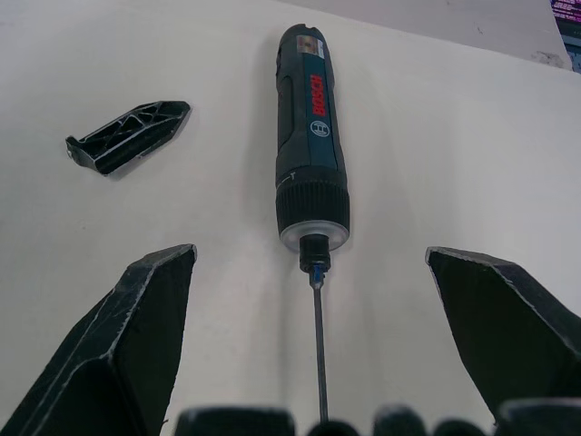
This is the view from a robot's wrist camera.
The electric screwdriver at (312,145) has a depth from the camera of 6.8 in.
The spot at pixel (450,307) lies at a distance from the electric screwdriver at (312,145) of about 4.1 in.
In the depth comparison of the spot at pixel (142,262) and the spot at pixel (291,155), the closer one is the spot at pixel (142,262).
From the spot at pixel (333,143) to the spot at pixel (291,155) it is 0.9 in.
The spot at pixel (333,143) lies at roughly 7.1 in from the camera.
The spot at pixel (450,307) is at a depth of 3.6 in.
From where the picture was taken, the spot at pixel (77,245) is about 6.4 in away.
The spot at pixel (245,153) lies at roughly 7.9 in from the camera.
